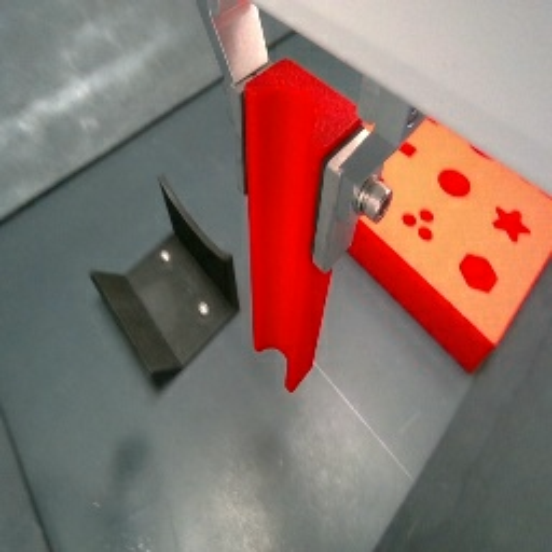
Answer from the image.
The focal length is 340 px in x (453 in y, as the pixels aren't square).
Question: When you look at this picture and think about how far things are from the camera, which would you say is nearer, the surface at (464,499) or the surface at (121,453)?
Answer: surface at (464,499)

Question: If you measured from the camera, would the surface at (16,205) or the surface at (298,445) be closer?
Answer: surface at (298,445)

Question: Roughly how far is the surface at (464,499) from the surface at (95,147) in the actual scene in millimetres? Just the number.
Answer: 534

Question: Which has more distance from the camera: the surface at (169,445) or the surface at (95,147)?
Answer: surface at (95,147)

